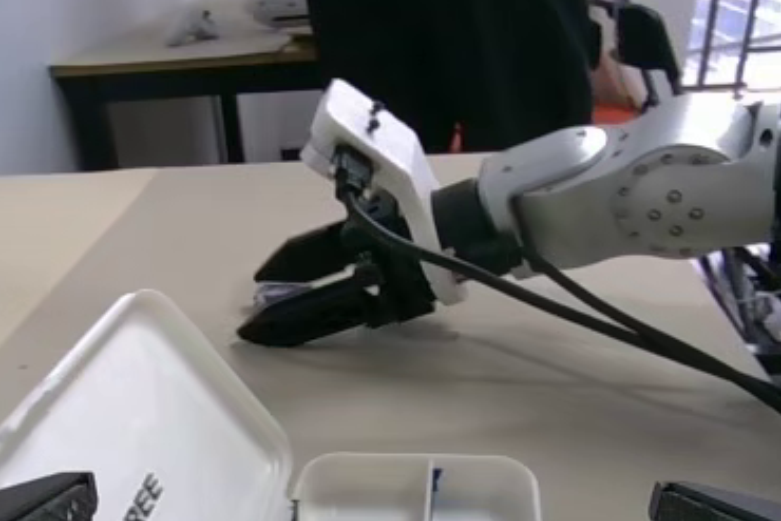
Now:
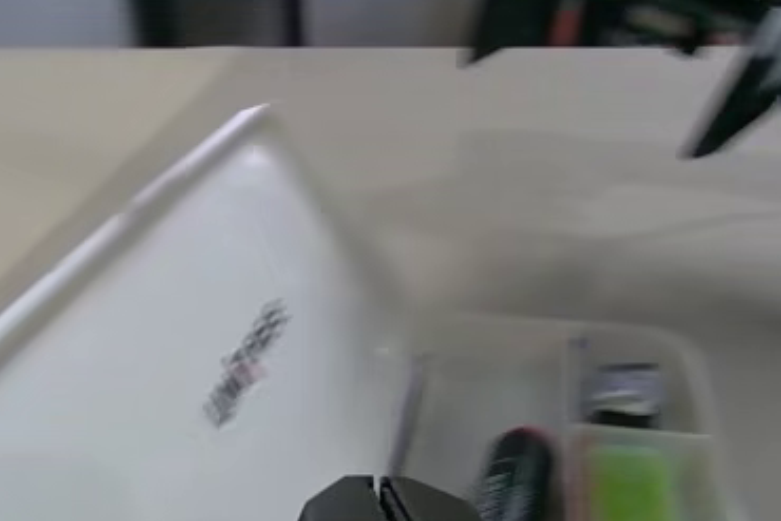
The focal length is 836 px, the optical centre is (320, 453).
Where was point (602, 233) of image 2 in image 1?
[474, 350]
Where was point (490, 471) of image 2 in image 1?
out of view
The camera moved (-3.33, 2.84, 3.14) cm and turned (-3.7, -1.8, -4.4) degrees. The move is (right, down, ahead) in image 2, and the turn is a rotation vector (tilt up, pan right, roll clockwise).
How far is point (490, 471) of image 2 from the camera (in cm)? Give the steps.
Match in image 1: out of view, so can't triangulate
Depth ~ 22.4 cm
